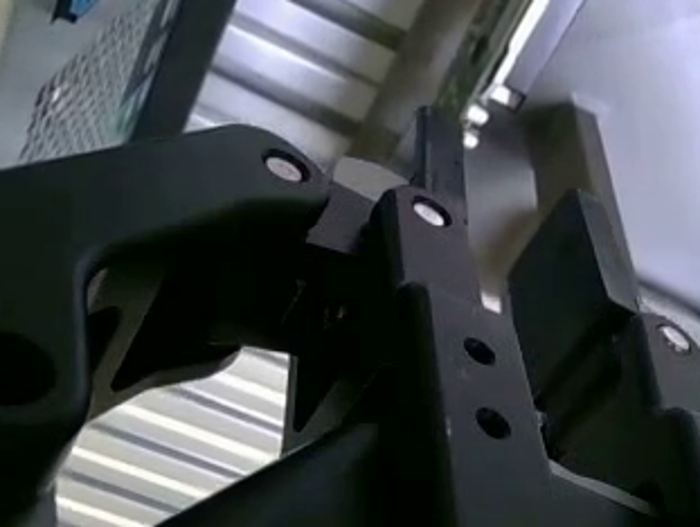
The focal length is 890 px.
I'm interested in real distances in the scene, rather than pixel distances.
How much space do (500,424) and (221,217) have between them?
3.8cm

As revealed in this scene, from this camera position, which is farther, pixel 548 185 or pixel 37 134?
pixel 548 185

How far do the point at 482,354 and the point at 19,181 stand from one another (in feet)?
0.16

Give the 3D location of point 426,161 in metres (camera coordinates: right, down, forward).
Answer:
(0.011, -0.015, 0.128)

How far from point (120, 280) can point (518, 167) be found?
25.7 centimetres

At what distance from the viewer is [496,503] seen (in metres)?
0.07

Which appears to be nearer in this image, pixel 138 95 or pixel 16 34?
pixel 16 34

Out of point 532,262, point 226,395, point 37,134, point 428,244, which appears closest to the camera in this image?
point 428,244

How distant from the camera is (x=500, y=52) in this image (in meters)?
0.23

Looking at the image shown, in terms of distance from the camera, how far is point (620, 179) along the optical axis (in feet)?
1.07

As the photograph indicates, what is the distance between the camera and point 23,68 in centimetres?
16.4

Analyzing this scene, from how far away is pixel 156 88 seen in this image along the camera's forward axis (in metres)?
0.31

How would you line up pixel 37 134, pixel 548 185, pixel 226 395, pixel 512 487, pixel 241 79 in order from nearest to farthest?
1. pixel 512 487
2. pixel 37 134
3. pixel 548 185
4. pixel 241 79
5. pixel 226 395

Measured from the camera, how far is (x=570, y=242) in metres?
0.14

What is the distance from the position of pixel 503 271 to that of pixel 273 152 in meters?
0.25

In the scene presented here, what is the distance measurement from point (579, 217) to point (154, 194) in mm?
71

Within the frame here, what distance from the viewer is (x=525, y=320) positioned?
0.464ft

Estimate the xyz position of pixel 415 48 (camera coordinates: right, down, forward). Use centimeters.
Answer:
(2.4, -7.6, 31.2)

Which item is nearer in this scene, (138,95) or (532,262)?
(532,262)

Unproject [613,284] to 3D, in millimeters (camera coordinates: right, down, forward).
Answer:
(38, 3, 124)

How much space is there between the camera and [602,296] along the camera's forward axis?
0.12m

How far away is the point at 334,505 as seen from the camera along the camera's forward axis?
0.07m

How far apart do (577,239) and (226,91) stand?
223 mm
